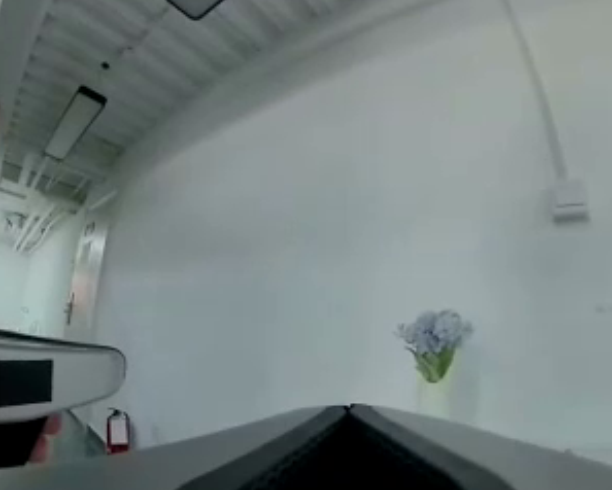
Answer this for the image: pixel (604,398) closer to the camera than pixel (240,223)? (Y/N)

Y

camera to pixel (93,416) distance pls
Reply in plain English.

Approximately 1.99 meters.

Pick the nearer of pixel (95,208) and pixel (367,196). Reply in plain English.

Pixel (367,196), it seems.

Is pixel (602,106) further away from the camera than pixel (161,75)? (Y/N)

N

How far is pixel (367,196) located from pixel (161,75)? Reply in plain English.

It's about 1.82 meters.

